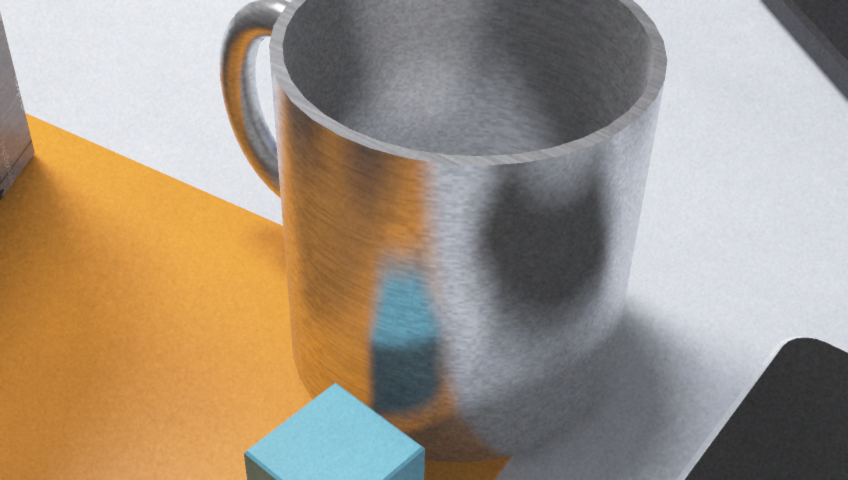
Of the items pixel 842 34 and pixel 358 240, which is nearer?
pixel 358 240

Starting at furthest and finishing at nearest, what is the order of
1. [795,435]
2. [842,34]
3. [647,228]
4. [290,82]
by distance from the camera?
[842,34]
[647,228]
[795,435]
[290,82]

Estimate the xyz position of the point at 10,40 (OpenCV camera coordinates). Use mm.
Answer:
(-153, -74, 447)

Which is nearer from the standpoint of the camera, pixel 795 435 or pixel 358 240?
pixel 358 240

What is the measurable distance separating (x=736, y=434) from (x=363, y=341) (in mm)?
98

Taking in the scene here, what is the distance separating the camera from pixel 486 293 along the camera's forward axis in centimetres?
26.5

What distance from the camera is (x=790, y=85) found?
435 mm

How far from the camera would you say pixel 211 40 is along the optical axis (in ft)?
1.475

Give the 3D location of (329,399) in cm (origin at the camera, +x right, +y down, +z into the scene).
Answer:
(-2.2, 3.7, 28.1)

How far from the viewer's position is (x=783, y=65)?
444 mm

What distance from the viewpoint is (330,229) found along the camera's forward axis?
10.54 inches

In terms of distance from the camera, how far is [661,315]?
34.7cm

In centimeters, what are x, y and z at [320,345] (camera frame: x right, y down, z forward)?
(-2.5, 2.6, 29.8)

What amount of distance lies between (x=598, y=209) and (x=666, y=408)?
0.083 metres

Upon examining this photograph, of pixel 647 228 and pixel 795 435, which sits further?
pixel 647 228

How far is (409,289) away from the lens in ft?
0.873

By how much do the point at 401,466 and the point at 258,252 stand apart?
0.113 metres

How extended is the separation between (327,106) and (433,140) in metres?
0.041

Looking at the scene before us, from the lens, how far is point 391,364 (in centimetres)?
28.4

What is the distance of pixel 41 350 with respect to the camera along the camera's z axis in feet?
1.080

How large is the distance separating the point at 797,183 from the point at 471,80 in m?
0.127

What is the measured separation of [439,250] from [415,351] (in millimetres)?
33

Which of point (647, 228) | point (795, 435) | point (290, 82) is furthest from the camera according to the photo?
point (647, 228)
